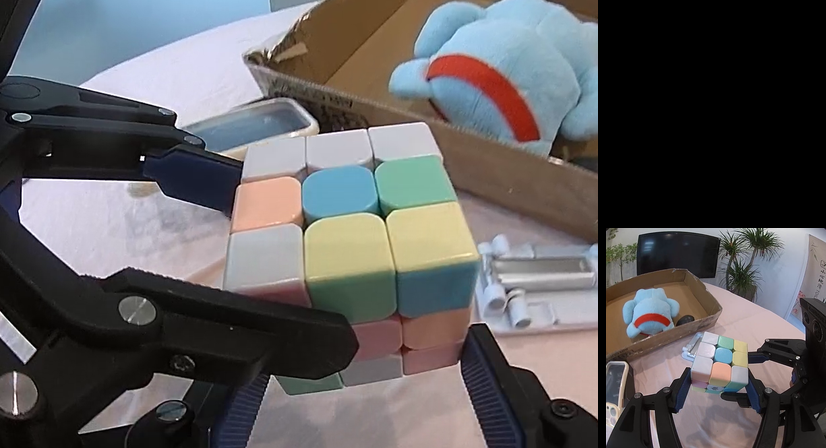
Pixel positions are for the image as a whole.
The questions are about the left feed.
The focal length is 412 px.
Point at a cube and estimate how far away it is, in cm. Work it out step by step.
Location: (352, 241)
Edges: (341, 216), (356, 323)
Span in the image = √((356 - 341)² + (323 - 216)²) = 108 px
Physical span ≈ 2.5 cm
Distance from the camera = focal length × physical span / span in the image = 412 × 2.5 / 108 = 9.5 cm
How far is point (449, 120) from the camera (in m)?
0.288
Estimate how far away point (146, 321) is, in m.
0.063
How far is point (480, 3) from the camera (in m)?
0.461
